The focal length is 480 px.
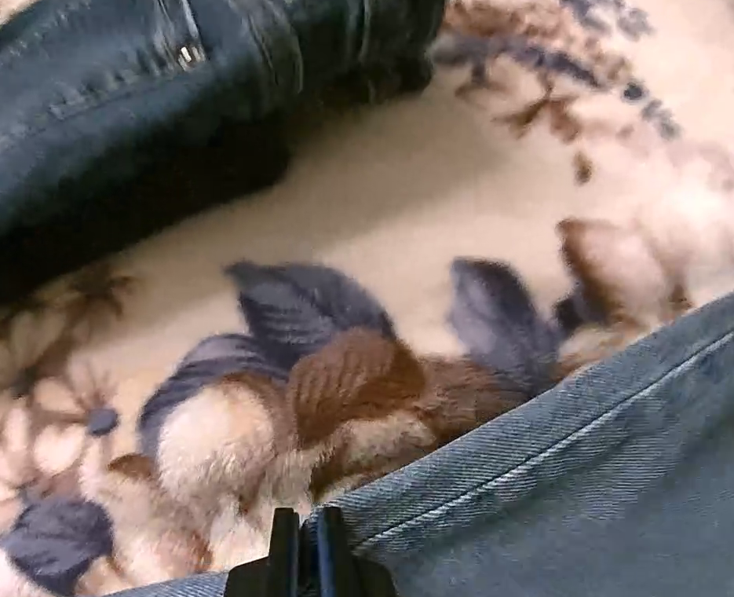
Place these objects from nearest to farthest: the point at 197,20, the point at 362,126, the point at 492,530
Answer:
the point at 492,530 → the point at 197,20 → the point at 362,126

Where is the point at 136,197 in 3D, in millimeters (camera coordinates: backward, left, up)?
(-175, 89, 44)

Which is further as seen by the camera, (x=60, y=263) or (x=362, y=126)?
(x=362, y=126)

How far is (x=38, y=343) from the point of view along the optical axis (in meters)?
0.16

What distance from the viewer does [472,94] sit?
0.719ft

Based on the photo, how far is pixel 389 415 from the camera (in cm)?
16.3

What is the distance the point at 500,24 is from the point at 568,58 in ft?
0.14

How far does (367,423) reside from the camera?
0.529 feet

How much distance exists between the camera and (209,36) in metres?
0.16

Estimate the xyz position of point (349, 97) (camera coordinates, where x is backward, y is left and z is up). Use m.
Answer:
(-0.211, 0.005, 0.095)

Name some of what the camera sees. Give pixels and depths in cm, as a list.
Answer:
- floral blanket [377,214]: 18.9 cm

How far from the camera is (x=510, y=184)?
0.661ft

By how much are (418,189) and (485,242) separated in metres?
0.03

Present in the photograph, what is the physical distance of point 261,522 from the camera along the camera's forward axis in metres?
0.15

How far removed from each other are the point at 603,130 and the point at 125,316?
245 mm

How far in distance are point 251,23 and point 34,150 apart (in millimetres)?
97

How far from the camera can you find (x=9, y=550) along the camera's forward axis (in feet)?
0.43

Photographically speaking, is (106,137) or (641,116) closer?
(106,137)
